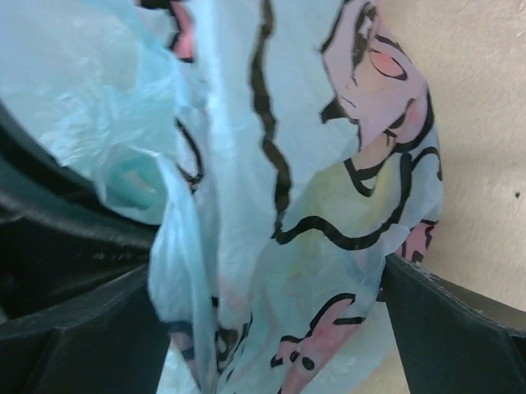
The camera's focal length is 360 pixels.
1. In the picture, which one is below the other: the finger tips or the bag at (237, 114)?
The finger tips.
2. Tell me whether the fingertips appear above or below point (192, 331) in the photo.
Above.
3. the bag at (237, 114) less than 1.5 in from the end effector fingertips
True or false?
False.
